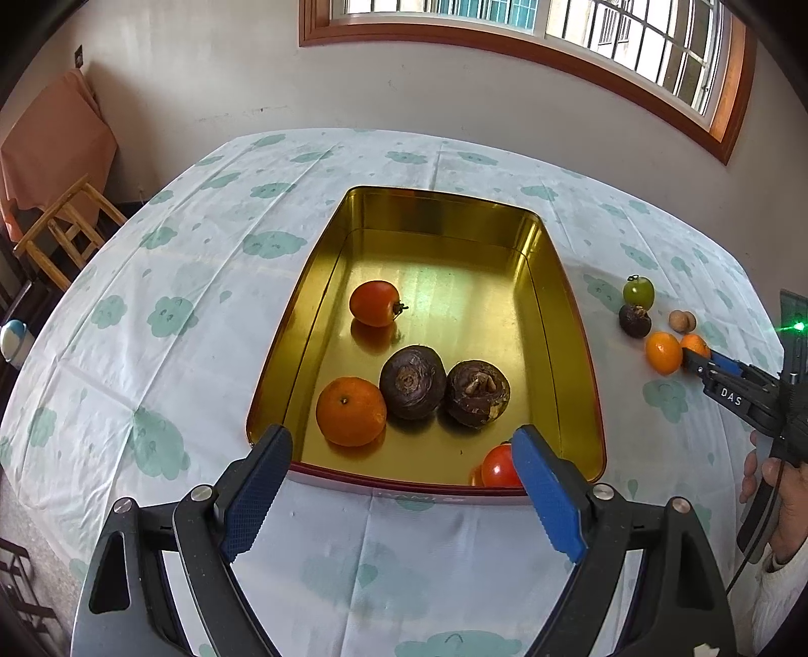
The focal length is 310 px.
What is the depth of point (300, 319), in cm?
17.7
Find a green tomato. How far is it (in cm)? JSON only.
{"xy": [638, 293], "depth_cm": 23.3}
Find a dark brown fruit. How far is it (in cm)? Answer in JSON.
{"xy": [413, 375], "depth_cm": 16.5}
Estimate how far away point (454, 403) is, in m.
0.17
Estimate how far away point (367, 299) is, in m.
0.20
